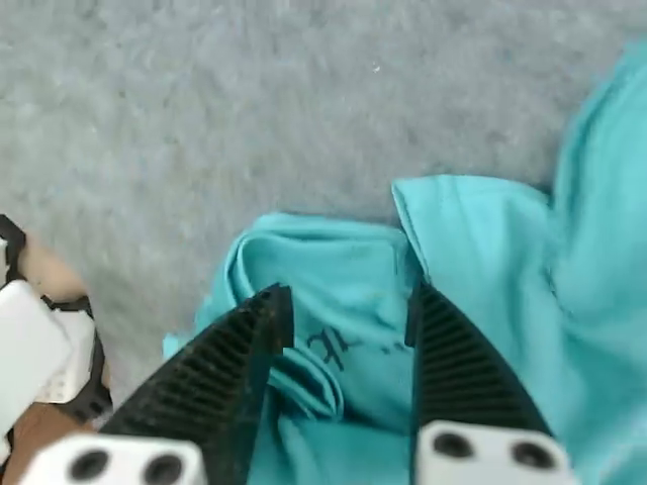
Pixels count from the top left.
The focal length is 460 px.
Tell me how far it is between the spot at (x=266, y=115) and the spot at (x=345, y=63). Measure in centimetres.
3.3 cm
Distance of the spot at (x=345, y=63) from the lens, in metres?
0.149 m
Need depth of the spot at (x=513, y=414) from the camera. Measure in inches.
3.4 in
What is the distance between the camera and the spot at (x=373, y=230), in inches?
6.3 in
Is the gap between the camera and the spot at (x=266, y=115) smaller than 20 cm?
yes
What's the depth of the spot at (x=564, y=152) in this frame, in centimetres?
14.3 cm
